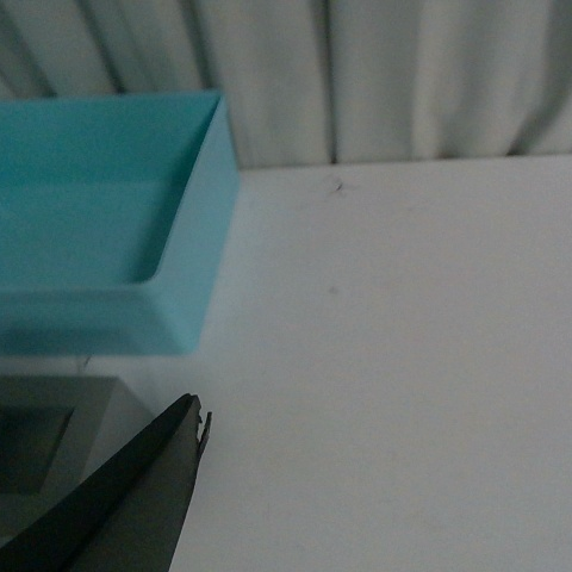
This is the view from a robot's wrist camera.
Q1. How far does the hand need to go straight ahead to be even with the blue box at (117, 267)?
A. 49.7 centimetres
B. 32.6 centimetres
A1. B

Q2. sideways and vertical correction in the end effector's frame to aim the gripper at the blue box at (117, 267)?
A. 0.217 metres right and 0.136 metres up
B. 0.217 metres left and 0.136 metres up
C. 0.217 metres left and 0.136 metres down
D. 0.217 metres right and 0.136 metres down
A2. C

